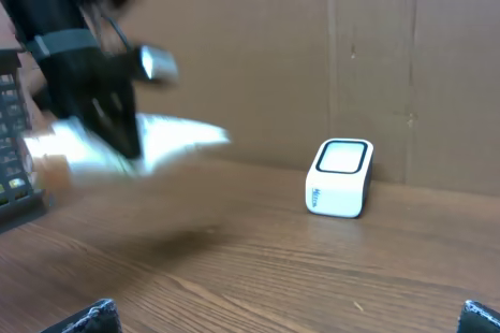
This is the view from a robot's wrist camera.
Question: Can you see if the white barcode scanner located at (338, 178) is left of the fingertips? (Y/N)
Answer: N

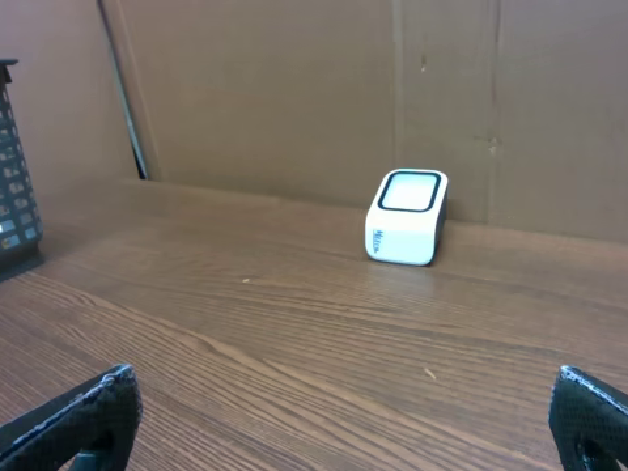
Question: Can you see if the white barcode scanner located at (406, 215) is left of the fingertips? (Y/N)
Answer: N

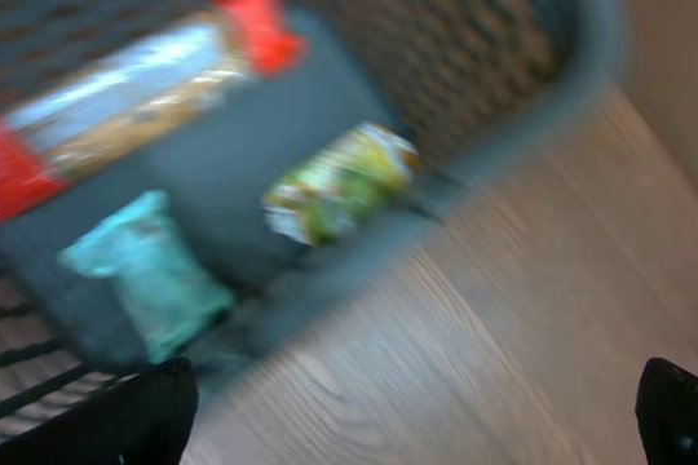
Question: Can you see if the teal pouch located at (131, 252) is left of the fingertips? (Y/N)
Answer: Y

